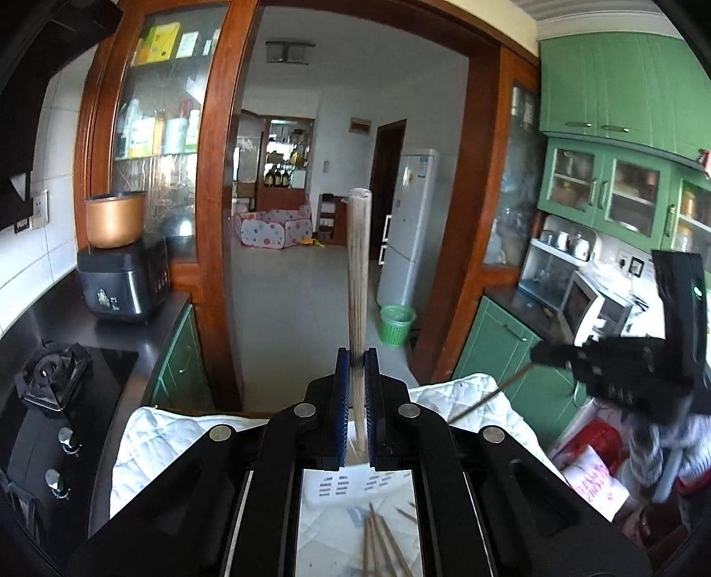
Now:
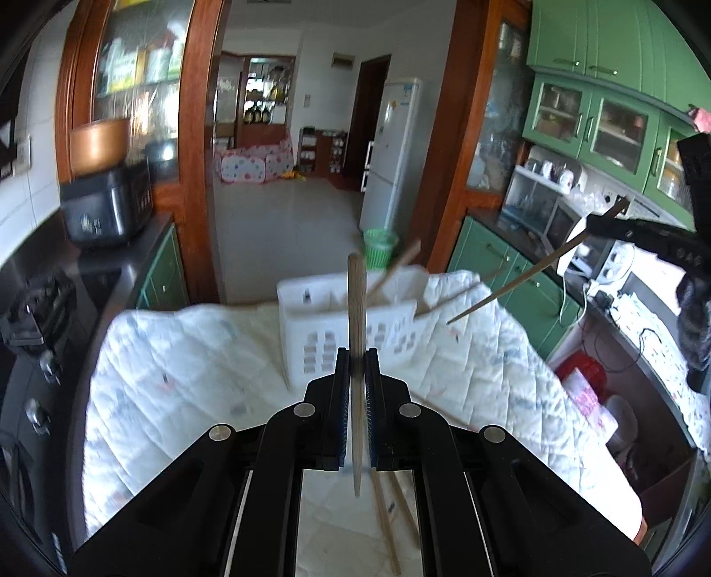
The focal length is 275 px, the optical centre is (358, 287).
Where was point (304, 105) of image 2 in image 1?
[323, 170]
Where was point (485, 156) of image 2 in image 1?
[502, 230]
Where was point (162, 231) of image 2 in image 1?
[180, 313]
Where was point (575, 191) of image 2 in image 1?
[591, 264]
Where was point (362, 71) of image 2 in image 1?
[379, 137]
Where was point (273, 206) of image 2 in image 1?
[292, 275]
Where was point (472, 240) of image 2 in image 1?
[488, 321]
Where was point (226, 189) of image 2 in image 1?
[245, 254]
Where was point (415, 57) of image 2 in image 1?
[430, 123]
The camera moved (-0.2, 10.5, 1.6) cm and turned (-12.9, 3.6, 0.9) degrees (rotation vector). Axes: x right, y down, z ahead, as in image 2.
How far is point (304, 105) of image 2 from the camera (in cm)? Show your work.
Same point in image 1: (323, 170)
Lens distortion: too large to triangulate
Depth ≈ 347.3 cm
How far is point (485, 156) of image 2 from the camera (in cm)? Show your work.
Same point in image 1: (502, 230)
Lens distortion: too large to triangulate
Depth ≈ 123.7 cm
